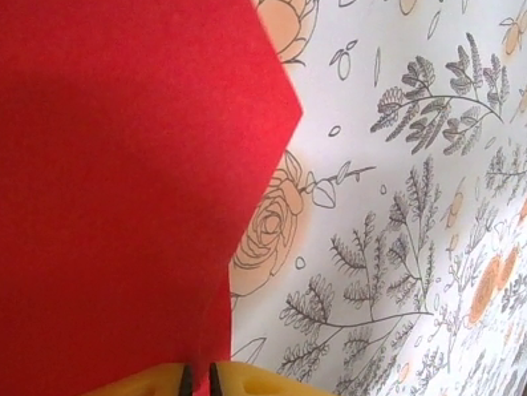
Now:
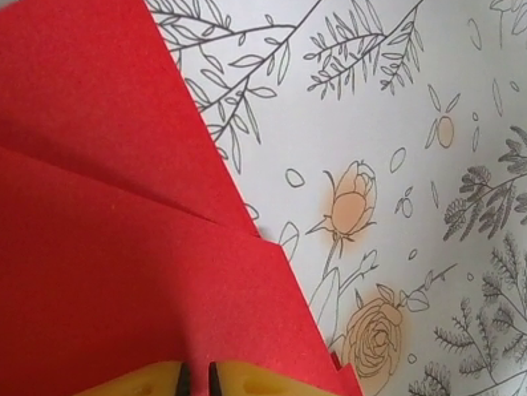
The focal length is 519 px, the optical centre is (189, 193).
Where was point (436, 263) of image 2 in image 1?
[355, 156]
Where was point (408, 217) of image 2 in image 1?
[342, 79]
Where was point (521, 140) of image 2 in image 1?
[470, 55]
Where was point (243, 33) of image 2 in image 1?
out of view
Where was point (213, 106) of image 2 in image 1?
out of view
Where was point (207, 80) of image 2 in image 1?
out of view
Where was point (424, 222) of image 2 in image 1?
[356, 96]
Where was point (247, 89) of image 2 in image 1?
out of view
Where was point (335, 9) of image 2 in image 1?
out of view
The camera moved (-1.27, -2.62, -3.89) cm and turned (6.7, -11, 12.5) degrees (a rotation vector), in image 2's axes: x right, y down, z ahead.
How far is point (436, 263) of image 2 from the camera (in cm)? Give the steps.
Same point in image 1: (355, 156)
Lens distortion: small
With the camera's turn undone = (355, 156) rotated by (-6.7, 11, -12.5) degrees = (465, 167)
Shift in y = 167 − 263 = -96 px
Pixels from centre = 167 − 193 = -26 px
Depth = (focal length × move down − pixels from centre × move ahead) / shift = (519 × (-2.62) − (-26) × (-3.89)) / (-96) = (-1359.78 − 101.14) / (-96) = -1460.92 / (-96) = 15.2 cm
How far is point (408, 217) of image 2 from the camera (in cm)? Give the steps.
Same point in image 1: (342, 79)
Lens distortion: small
With the camera's turn undone = (342, 79) rotated by (-6.7, 11, -12.5) degrees = (428, 92)
Shift in y = 92 − 217 = -125 px
Pixels from centre = 92 − 193 = -101 px
Depth = (focal length × move down − pixels from centre × move ahead) / shift = (519 × (-2.62) − (-101) × (-3.89)) / (-125) = (-1359.78 − 392.89) / (-125) = -1752.67 / (-125) = 14.0 cm
